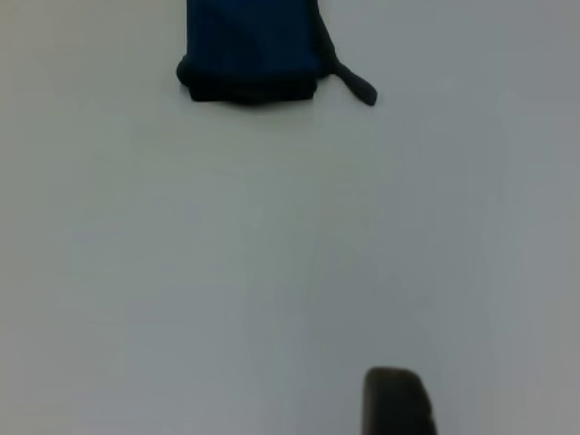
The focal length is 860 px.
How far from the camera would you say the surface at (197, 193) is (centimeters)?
55
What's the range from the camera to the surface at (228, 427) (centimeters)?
47
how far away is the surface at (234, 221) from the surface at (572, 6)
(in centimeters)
30
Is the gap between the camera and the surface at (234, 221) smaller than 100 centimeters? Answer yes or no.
Yes
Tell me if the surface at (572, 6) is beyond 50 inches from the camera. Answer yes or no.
No
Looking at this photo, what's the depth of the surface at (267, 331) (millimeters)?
502
